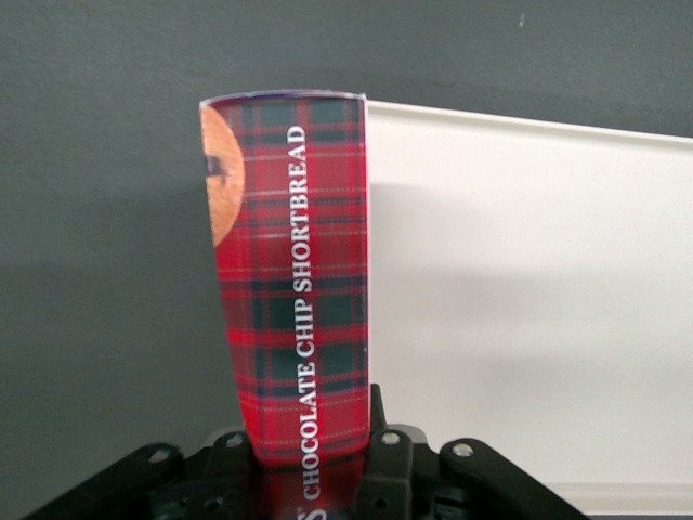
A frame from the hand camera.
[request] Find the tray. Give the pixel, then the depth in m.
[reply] x=520, y=304, 0.286 metres
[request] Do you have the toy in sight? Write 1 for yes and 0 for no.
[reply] 0
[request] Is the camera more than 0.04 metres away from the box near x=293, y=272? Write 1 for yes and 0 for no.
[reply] 1
